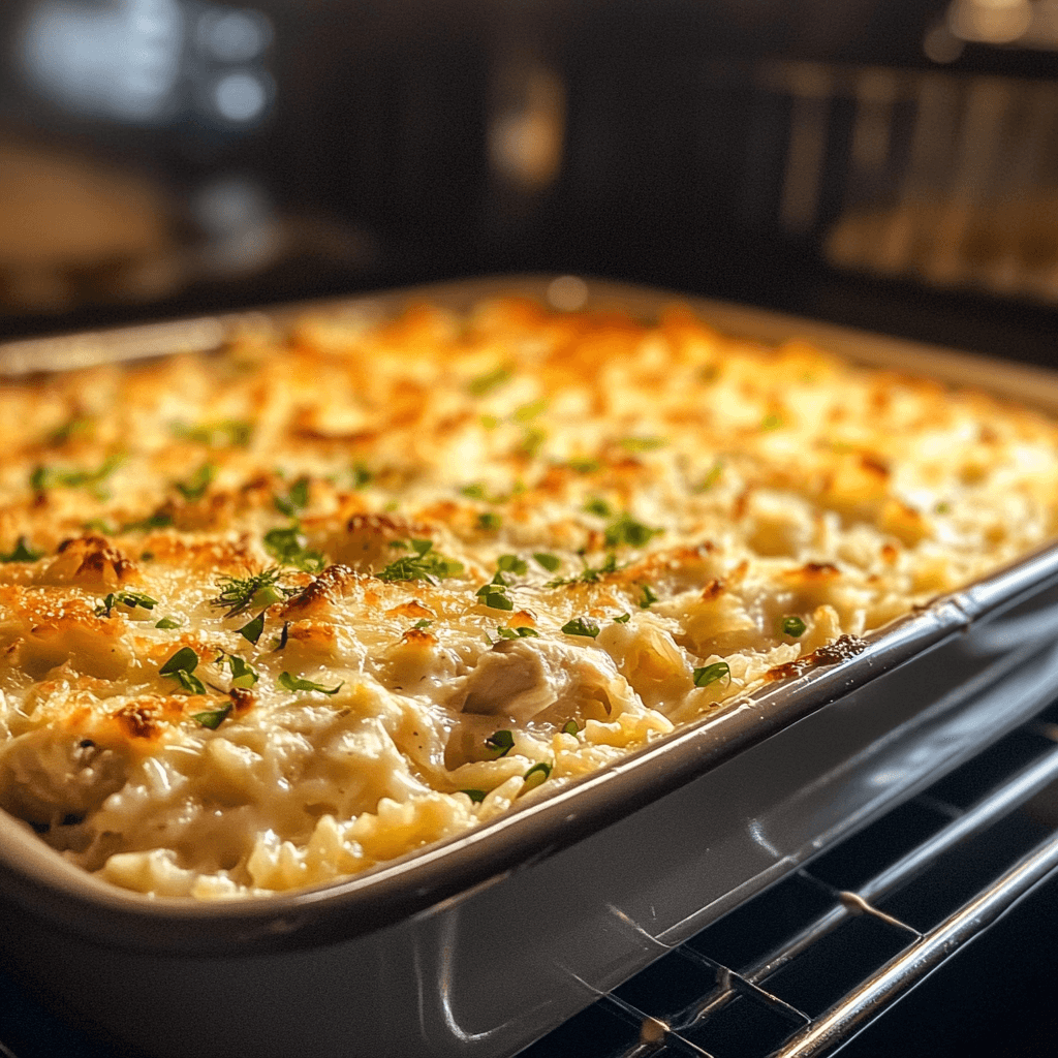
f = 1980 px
camera to the chopped parsley garnish at <72, 475> distance pls
Measure in inches. Round it. Number only.
19

